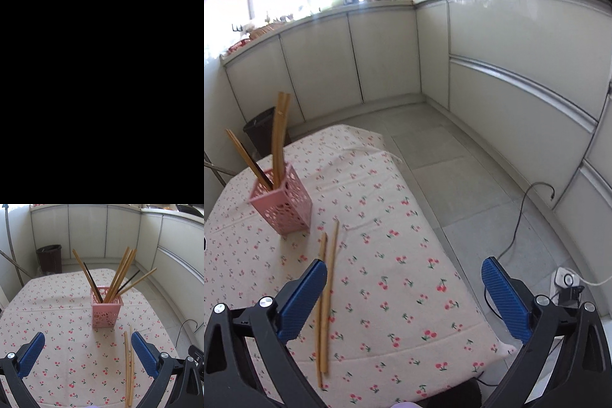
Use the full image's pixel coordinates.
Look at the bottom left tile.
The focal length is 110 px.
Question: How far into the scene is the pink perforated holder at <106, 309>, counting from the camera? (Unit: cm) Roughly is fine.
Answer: Approx. 26 centimetres.

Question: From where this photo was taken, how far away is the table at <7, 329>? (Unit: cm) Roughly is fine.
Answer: Approx. 26 centimetres.

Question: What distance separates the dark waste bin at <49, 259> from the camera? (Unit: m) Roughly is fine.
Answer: Approx. 0.80 metres.

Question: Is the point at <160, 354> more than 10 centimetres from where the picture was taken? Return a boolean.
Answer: False

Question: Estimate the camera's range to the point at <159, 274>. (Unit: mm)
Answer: Approx. 875 millimetres.

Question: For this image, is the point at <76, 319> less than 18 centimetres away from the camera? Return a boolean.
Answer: False

